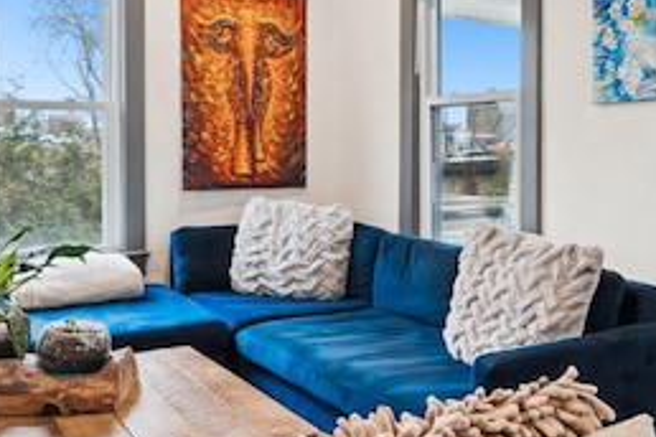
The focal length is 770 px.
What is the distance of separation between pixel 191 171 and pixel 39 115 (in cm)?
82

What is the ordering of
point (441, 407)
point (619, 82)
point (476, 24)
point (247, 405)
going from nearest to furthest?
point (441, 407)
point (247, 405)
point (619, 82)
point (476, 24)

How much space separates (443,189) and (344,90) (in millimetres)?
982

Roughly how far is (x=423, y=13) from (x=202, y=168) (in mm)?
1447

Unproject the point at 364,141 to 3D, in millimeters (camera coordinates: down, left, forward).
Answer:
(-450, -215, 4312)

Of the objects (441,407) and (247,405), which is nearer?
(441,407)

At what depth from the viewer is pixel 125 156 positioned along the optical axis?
4.03 m

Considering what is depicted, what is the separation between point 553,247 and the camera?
2500 mm

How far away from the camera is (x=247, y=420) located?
6.47 feet

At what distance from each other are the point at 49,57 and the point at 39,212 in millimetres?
787

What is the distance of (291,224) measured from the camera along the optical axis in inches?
151

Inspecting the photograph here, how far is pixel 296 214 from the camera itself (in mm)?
3857

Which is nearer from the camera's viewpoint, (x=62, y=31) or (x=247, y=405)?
(x=247, y=405)

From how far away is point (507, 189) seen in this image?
3.43 m

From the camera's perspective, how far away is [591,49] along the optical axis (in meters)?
2.85

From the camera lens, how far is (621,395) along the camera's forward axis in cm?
235

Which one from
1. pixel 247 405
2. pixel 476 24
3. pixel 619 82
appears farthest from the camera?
pixel 476 24

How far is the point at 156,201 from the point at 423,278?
159cm

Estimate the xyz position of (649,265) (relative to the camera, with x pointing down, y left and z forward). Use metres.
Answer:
(0.16, -1.14, 2.70)

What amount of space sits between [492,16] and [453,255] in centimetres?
115

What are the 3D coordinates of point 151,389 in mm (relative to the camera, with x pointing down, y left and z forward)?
(472, 491, 2216)

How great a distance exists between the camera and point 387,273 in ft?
11.6

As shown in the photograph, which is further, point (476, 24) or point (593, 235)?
point (476, 24)
